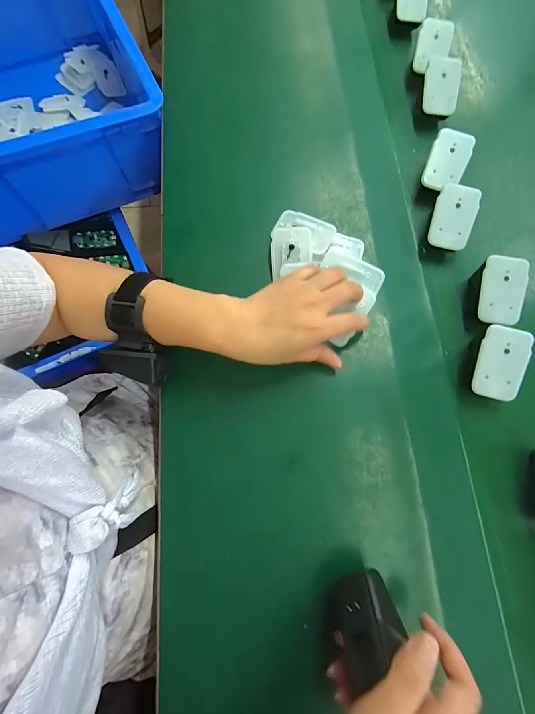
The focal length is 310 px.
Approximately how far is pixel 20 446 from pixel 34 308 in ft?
0.37

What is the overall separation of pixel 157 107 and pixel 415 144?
1.104 feet

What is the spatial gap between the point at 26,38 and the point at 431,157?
70.9cm

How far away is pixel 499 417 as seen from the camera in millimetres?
317

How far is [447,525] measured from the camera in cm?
47.2

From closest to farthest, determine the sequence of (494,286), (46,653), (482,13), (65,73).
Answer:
1. (46,653)
2. (494,286)
3. (65,73)
4. (482,13)

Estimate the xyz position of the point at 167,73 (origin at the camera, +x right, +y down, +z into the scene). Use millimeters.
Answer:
(-133, -378, 412)

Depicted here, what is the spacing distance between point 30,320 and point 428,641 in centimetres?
37.3

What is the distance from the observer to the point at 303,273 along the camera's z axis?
0.28 m

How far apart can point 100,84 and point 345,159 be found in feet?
1.61

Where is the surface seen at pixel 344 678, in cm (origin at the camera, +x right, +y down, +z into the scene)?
(5.8, 24.3, 23.3)

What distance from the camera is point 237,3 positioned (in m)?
0.46

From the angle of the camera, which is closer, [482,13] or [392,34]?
[392,34]

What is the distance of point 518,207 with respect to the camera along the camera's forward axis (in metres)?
0.38

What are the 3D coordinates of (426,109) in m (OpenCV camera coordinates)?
(0.197, -0.306, 0.383)

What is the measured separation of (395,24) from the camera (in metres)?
0.43

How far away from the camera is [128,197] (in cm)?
50.0

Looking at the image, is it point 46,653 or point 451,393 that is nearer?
point 46,653

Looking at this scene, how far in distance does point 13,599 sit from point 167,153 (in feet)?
1.47

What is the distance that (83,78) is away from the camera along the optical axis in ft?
1.83

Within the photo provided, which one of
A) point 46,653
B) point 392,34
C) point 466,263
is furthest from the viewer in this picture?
point 392,34

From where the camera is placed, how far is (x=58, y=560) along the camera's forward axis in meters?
0.20

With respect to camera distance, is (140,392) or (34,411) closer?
(34,411)
